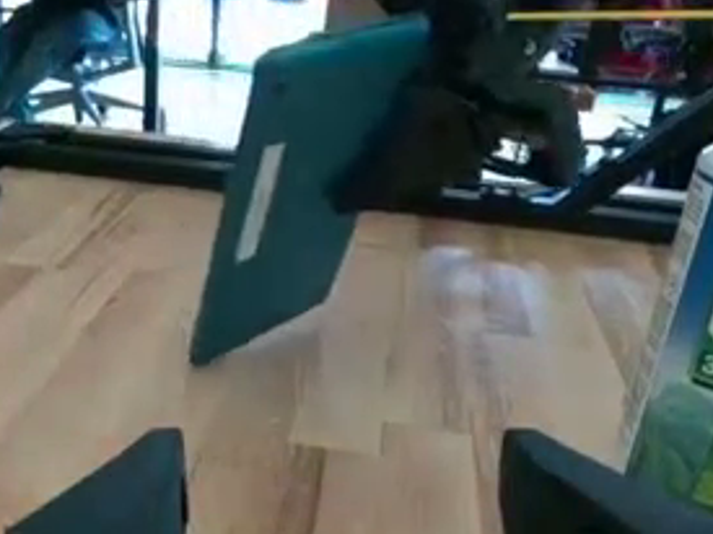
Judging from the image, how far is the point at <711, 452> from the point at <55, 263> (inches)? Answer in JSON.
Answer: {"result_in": 17.0}
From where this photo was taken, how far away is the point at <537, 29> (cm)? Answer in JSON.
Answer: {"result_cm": 42.5}
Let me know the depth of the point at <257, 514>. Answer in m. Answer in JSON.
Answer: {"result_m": 0.346}
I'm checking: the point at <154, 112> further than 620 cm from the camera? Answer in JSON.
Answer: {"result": false}
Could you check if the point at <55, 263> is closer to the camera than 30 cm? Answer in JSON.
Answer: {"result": false}
